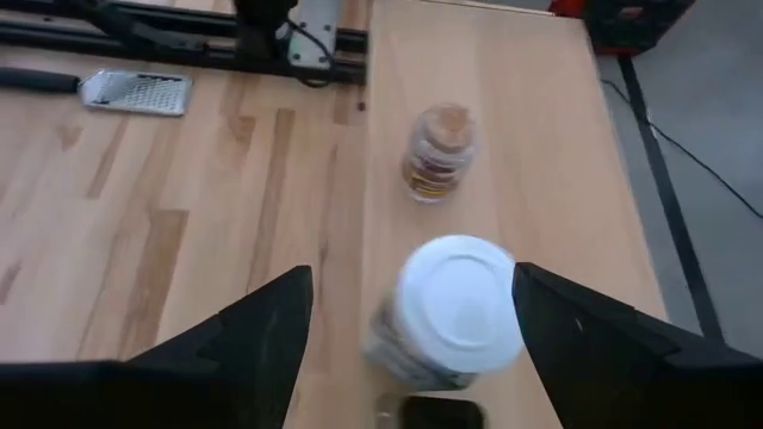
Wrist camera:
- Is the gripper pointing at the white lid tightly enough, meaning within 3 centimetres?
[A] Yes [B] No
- A
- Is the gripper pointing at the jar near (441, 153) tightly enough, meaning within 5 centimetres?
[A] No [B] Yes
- B
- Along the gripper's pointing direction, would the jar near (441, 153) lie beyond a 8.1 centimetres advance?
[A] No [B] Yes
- B
